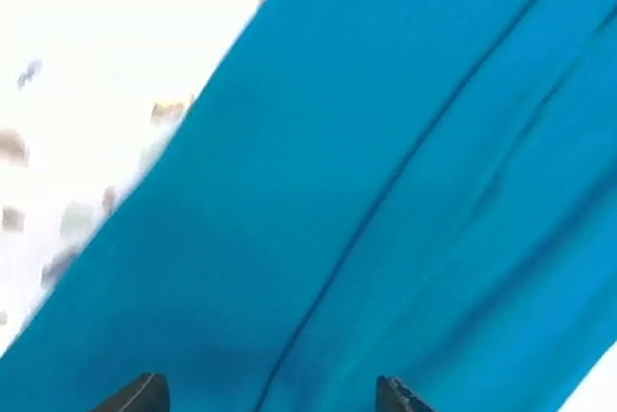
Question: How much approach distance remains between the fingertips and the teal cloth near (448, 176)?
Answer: Approx. 93 millimetres.

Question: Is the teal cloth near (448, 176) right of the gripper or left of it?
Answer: I'm going with right.

